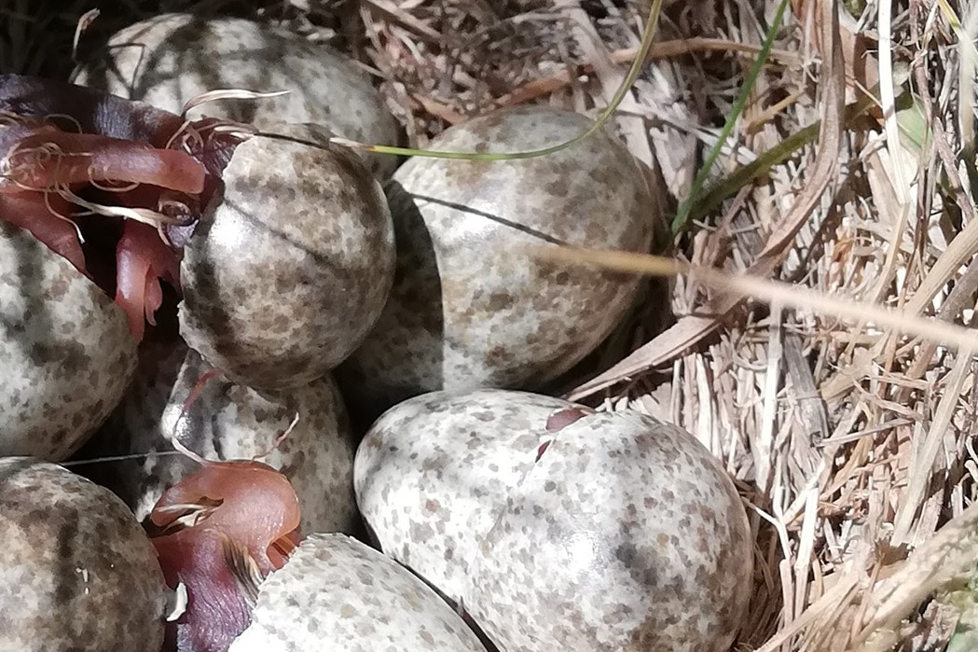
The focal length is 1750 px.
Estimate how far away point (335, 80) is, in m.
0.096
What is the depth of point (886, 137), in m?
0.090
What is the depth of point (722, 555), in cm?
8.4
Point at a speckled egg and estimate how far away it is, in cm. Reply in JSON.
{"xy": [570, 539], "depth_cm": 8.3}
